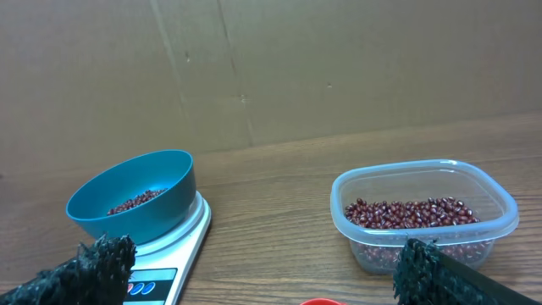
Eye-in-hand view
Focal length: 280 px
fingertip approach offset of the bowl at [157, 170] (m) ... 0.323
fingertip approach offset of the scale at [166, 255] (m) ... 0.185
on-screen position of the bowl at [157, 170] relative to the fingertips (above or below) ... above
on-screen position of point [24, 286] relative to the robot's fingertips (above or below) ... below
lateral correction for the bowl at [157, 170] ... left
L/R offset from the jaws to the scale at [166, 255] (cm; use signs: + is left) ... 12.9
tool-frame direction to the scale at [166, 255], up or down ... down
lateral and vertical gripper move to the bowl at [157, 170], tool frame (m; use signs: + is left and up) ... [0.185, -0.144]
